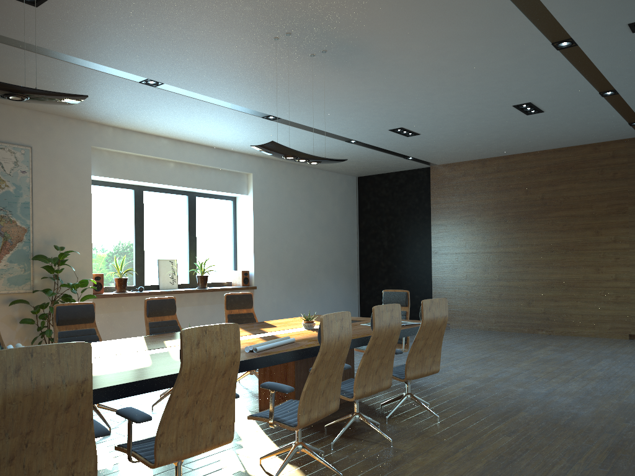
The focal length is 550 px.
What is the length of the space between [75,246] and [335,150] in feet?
16.9

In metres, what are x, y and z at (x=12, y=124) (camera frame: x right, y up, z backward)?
(-4.21, 1.91, -7.57)

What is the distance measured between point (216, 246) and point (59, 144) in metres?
3.74

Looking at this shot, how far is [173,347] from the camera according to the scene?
446 cm

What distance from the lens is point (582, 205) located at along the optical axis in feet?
34.8

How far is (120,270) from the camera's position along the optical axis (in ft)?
29.6

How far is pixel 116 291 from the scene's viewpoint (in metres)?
8.92

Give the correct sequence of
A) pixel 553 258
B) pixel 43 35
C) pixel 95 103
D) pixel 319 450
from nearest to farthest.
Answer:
pixel 319 450, pixel 43 35, pixel 95 103, pixel 553 258

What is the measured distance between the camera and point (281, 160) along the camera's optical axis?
11.7m

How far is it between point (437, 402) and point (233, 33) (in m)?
4.24

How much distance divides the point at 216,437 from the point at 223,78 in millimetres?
4754

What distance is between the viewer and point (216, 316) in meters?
10.5

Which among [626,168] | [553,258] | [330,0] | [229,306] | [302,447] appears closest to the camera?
[302,447]

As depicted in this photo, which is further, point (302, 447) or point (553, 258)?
point (553, 258)

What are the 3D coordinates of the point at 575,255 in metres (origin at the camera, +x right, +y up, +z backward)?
(5.02, 0.16, -10.71)

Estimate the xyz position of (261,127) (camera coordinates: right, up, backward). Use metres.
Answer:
(-0.92, 2.21, -8.97)

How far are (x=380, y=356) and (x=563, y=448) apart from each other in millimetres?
1558

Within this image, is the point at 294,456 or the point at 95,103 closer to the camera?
the point at 294,456

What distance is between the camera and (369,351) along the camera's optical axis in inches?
167

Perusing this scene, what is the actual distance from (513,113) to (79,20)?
6.11 m

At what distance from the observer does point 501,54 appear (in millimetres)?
5995

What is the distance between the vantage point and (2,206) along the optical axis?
7447mm

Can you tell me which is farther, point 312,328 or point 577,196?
point 577,196
